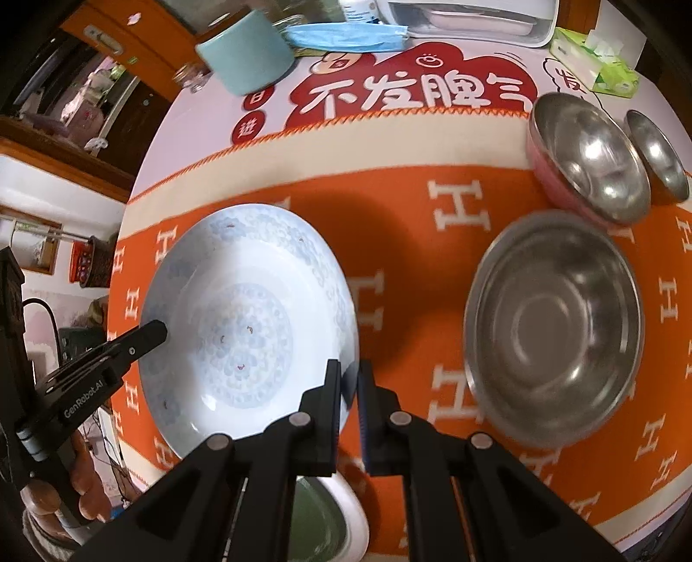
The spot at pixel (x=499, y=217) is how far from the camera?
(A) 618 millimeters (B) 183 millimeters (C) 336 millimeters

B

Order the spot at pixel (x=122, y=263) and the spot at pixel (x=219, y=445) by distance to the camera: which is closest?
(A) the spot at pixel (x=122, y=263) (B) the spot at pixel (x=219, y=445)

B

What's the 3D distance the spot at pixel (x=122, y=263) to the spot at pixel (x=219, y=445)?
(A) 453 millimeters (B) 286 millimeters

A

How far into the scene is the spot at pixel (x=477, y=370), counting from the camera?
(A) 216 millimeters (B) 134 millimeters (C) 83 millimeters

B

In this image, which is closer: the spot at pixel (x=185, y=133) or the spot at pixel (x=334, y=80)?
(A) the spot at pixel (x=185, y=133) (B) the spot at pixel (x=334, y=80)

B

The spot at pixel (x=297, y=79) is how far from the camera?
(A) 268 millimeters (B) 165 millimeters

A

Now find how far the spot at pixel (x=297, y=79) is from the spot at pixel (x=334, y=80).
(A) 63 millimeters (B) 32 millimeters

A

